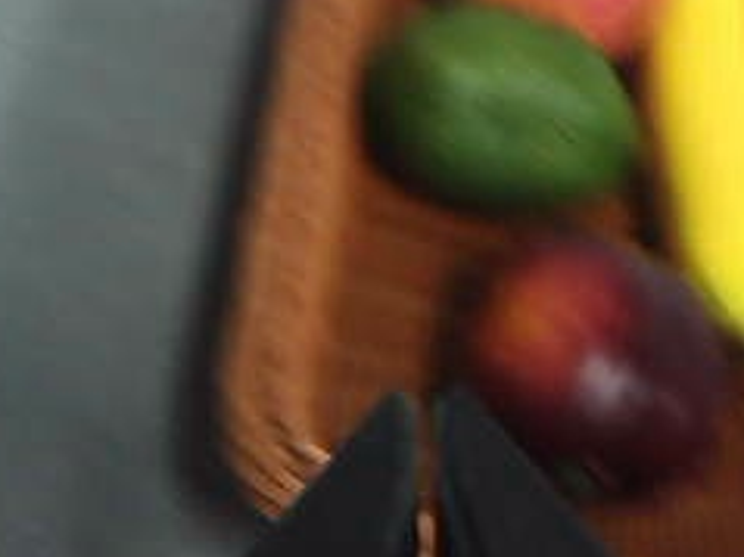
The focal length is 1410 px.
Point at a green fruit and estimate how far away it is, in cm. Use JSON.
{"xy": [499, 110], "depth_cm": 37.2}
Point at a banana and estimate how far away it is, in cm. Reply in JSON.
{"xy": [705, 79], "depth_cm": 43.1}
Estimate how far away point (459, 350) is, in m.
0.33
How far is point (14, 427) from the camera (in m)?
0.31
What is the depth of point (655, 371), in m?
0.32
